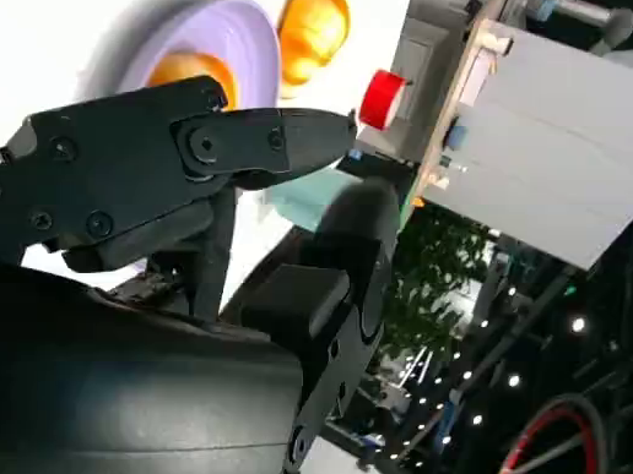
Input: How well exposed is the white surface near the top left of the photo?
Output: It is overexposed, with bright white areas that have lost detail.
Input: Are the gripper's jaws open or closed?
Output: Open
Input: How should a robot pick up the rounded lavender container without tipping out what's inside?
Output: Grip its rim gently, keeping it level
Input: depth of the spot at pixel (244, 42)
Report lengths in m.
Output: About 0.3 metres.
